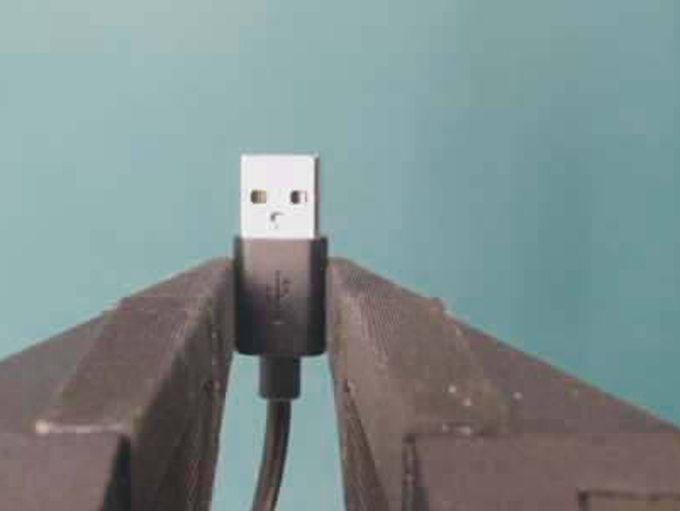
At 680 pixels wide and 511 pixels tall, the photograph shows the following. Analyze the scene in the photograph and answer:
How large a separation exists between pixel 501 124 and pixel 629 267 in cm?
6.7

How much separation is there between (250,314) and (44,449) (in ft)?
0.282

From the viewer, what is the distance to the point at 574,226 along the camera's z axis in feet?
1.231

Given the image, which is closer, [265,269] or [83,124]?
[265,269]

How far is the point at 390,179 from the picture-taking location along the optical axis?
0.353 m

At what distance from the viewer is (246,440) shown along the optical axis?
1.095ft

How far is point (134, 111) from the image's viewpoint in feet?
1.067

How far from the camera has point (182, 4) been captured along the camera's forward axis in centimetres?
33.1

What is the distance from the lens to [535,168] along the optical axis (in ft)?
1.219

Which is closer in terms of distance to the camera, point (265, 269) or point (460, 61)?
point (265, 269)

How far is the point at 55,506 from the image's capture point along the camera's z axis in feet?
0.238

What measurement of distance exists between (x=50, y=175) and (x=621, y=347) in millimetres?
197

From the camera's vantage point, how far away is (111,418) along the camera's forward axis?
8.5 cm

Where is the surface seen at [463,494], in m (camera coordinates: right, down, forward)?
(0.009, 0.017, 0.076)

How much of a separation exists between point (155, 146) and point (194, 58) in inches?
1.16

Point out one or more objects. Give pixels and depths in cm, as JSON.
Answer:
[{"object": "black USB plug", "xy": [280, 296], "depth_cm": 16.4}]

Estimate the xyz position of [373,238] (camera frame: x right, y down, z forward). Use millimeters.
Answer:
(11, -5, 349)
